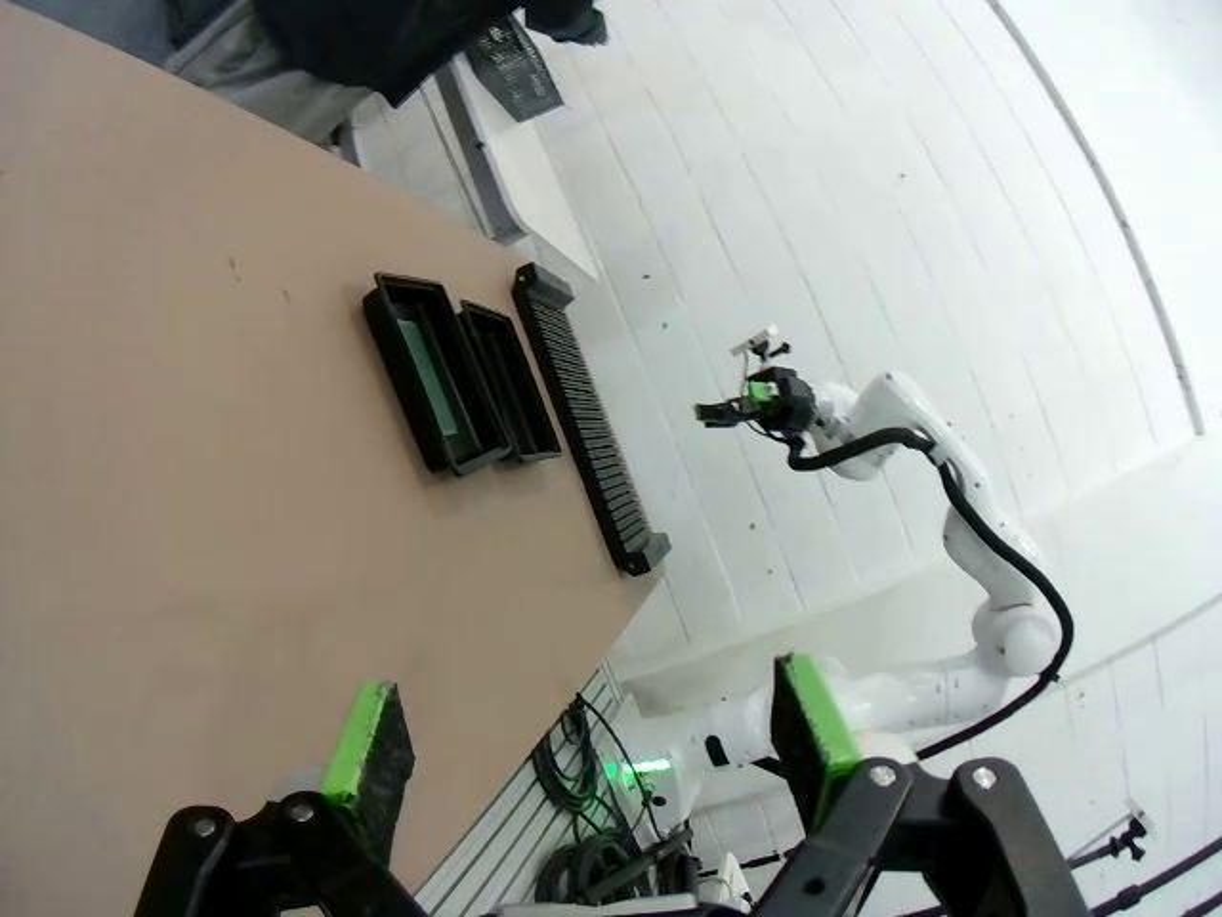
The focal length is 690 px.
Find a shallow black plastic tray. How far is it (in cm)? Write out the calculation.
Position in the image: (510, 371)
Endpoints: (480, 306), (540, 458)
Span in the image = sqrt((540 - 480)**2 + (458 - 306)**2) = 163 px
True span ~ 19.0 cm
Distance from the camera = focal length * true span / span in the image = 690 * 19.0 / 163 = 80.4 cm
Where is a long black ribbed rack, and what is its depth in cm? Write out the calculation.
Position in the image: (638, 549)
Endpoints: (528, 264), (648, 570)
Span in the image = sqrt((648 - 528)**2 + (570 - 264)**2) = 329 px
True span ~ 47.2 cm
Distance from the camera = focal length * true span / span in the image = 690 * 47.2 / 329 = 99.0 cm
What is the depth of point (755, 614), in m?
2.107
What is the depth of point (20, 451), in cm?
22.5
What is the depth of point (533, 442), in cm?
81.5
